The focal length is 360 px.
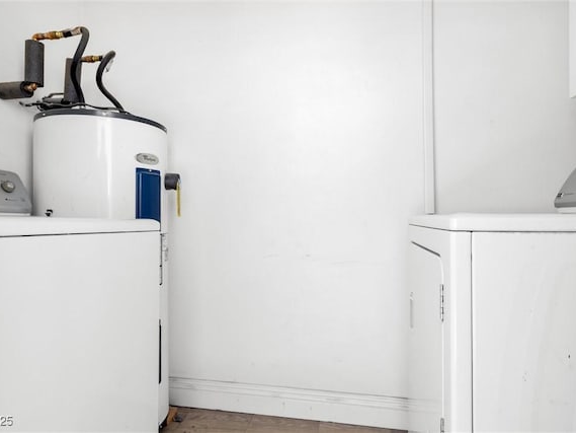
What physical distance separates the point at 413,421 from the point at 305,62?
1.33 meters

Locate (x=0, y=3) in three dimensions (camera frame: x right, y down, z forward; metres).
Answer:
(-0.98, -0.72, 1.21)

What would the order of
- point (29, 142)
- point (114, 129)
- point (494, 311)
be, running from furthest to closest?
point (29, 142), point (114, 129), point (494, 311)

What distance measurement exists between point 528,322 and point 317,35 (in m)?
1.25

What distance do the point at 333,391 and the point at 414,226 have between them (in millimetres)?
747

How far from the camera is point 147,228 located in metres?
1.04

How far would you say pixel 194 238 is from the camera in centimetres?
152

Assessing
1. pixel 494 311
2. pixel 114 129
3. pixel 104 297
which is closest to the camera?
pixel 494 311

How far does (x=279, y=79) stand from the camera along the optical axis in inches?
57.9

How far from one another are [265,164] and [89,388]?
98cm

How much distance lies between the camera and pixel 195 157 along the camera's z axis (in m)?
1.52

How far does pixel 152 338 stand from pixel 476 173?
4.08 ft

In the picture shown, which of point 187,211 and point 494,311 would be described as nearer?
point 494,311

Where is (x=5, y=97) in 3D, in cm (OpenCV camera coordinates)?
(-95, -40, 119)

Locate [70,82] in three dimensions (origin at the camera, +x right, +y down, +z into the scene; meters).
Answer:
(-0.76, -0.46, 1.24)

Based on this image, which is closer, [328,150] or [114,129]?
[114,129]

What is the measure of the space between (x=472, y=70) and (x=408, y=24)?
0.29 m

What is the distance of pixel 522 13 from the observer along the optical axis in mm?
1318

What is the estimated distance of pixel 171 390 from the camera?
1.52 m

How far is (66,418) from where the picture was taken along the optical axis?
0.71m

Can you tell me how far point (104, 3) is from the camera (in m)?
1.59

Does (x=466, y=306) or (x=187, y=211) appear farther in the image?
(x=187, y=211)

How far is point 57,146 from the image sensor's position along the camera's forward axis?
110cm
